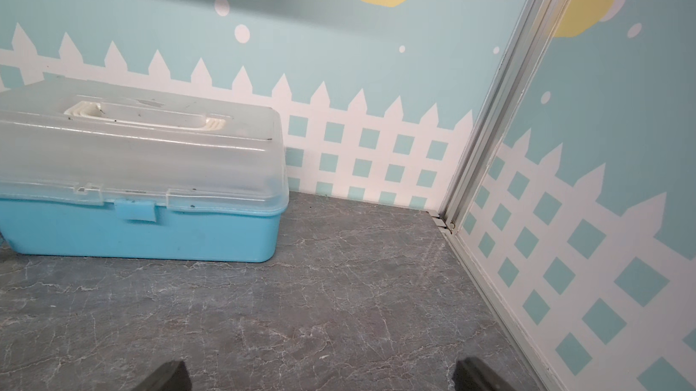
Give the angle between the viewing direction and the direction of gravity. 65 deg
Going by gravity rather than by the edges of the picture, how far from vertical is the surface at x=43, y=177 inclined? 12 deg
